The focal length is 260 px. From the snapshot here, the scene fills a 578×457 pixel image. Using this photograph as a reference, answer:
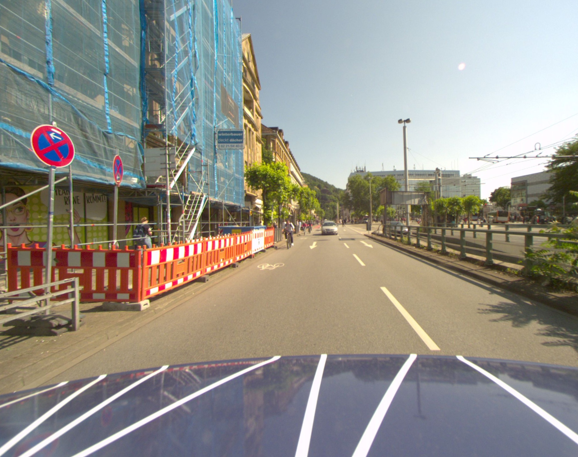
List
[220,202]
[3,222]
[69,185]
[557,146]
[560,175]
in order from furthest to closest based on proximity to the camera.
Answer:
[560,175], [557,146], [220,202], [3,222], [69,185]

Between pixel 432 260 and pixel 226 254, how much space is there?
7374 millimetres

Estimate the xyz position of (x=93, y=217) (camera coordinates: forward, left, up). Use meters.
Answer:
(10.43, 6.80, 0.40)

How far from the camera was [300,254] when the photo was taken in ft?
43.8

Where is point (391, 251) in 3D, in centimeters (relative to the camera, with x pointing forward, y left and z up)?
(1258, -516, -113)

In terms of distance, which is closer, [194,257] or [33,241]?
[194,257]

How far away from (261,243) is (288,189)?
11.1 meters

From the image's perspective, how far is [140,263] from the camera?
5.03 m

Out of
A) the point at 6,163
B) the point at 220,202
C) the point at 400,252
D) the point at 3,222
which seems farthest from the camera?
the point at 220,202

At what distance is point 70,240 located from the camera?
9.61 metres

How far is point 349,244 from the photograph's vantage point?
1628 cm

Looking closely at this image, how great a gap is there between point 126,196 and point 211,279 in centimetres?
478

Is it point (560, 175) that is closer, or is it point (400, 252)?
point (400, 252)

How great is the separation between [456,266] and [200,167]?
1167 cm

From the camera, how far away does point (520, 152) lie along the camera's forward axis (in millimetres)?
13216

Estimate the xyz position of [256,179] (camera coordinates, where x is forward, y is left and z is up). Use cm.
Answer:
(2095, 235, 379)

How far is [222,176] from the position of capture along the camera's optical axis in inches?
635

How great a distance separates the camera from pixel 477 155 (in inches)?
610

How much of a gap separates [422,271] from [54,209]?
37.2 feet

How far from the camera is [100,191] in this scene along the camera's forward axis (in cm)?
872

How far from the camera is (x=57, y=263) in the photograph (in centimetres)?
502

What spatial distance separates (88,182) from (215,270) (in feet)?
12.7

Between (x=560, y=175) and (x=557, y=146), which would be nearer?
(x=557, y=146)
